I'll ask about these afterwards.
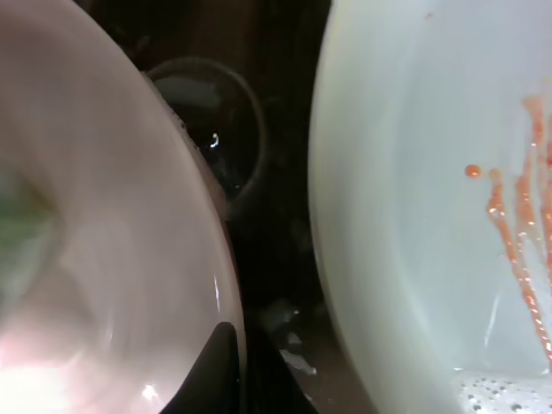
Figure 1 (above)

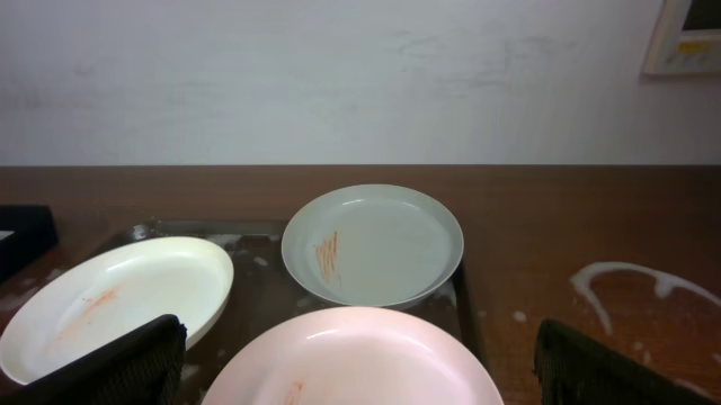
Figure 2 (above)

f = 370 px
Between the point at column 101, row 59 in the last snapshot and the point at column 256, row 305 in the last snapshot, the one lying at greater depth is the point at column 101, row 59 in the last snapshot.
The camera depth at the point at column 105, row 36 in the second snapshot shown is 573 millimetres.
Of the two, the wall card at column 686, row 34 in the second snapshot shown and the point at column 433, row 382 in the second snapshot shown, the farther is the wall card at column 686, row 34 in the second snapshot shown.
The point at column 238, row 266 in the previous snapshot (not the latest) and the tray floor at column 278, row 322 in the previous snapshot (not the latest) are 18 millimetres apart.
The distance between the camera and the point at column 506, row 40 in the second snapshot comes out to 519 millimetres.
